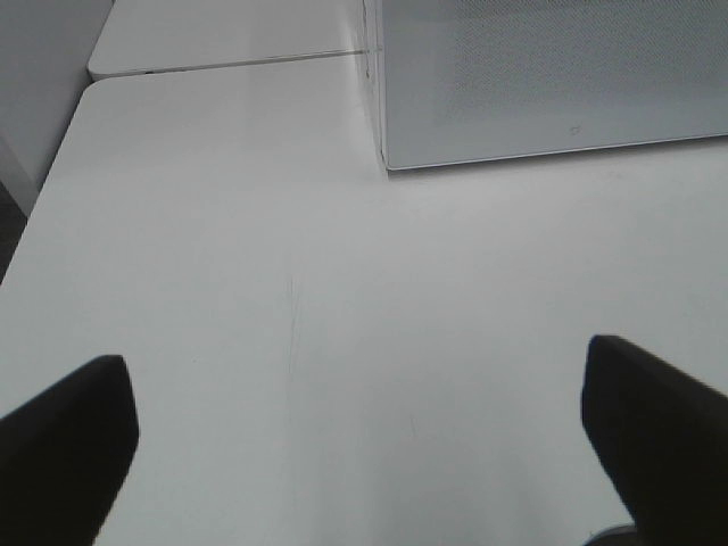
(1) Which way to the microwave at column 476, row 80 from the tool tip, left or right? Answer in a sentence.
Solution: The microwave at column 476, row 80 lies to the gripper's right.
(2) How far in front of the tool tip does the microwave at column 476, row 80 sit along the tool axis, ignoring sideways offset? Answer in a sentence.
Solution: The gripper's remaining advance to be level with the microwave at column 476, row 80 is 14in.
